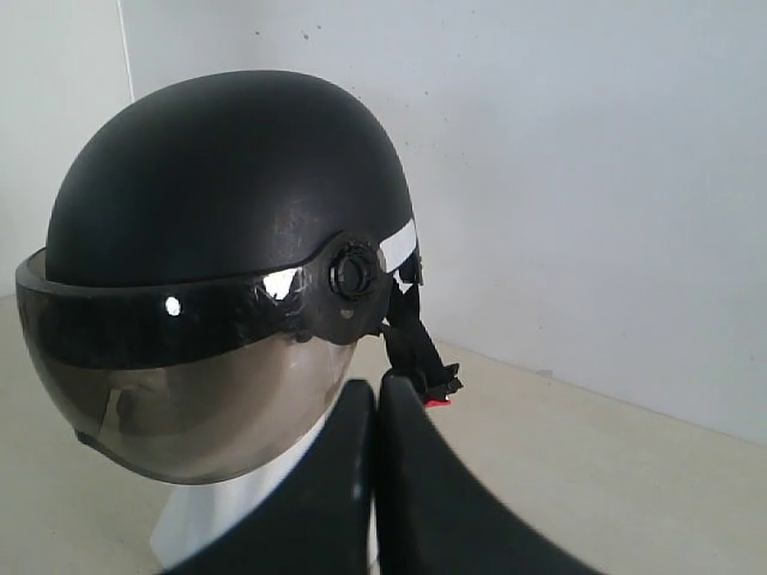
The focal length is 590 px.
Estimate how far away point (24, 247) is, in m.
1.050
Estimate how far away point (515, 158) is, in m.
0.722
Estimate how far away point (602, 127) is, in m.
0.653
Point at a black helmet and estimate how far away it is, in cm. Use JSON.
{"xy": [230, 242], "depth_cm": 29.8}
